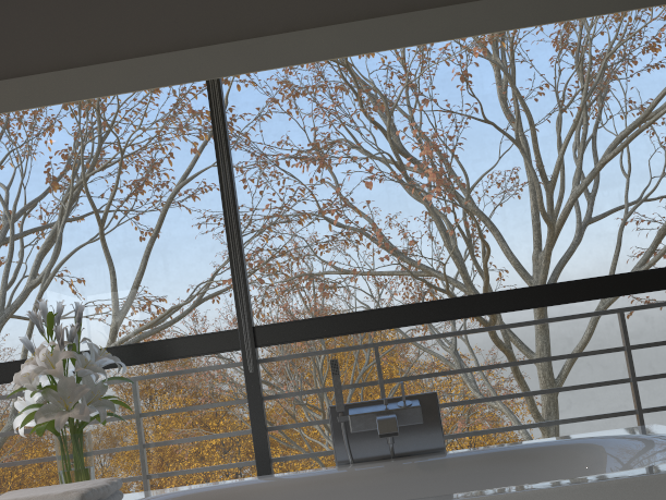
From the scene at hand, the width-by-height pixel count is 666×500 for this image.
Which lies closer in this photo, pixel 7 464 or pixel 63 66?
pixel 63 66

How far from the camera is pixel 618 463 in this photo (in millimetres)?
3025

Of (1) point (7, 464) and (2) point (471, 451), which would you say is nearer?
(2) point (471, 451)

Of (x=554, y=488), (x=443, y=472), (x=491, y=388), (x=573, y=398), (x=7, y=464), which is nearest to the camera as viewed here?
(x=554, y=488)

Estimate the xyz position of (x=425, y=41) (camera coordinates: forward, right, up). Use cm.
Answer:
(420, 40, 90)

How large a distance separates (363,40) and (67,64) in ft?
4.35

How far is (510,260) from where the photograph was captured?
1794 centimetres

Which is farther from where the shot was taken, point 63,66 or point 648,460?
point 63,66

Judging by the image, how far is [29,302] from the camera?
6.29m

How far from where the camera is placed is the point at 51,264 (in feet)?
51.2

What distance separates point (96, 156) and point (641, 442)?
52.7 feet

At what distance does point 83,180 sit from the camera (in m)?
15.9

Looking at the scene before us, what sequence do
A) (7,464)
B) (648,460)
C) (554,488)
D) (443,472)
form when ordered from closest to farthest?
(554,488), (648,460), (443,472), (7,464)

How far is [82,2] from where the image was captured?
14.2 ft

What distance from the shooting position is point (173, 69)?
4240 mm

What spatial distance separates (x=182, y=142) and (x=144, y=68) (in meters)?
2.10

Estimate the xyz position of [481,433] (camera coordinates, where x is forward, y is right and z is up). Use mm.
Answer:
(7031, 1068, -1324)

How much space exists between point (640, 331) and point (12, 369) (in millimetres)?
3567

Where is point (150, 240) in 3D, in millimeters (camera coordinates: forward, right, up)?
(15588, -2960, 159)

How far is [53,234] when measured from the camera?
17230 millimetres

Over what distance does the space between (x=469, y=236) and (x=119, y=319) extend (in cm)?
613

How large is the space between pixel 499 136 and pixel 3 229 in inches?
564

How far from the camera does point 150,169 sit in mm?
17165
